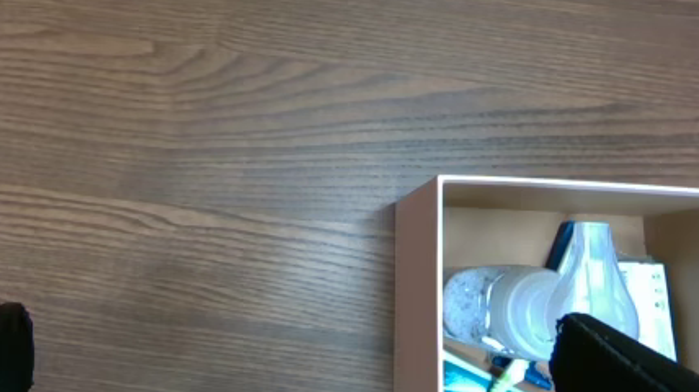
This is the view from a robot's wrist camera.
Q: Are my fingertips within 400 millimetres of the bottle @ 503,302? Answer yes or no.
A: yes
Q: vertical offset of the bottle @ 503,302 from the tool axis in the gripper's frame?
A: 108 millimetres down
